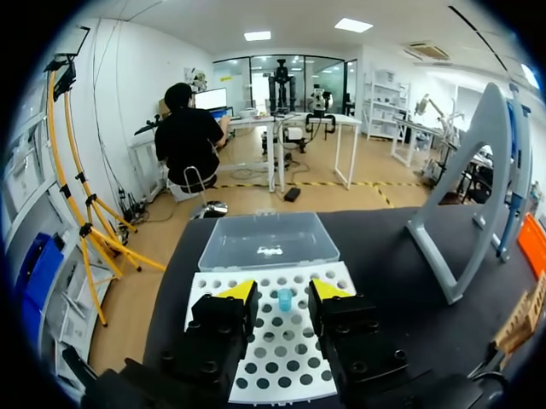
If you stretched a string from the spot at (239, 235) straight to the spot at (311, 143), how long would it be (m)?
3.31 meters.
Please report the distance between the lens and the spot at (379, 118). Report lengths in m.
3.44 meters.
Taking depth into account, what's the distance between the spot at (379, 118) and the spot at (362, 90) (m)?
0.87 meters.
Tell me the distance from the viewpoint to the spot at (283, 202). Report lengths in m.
1.69 meters.
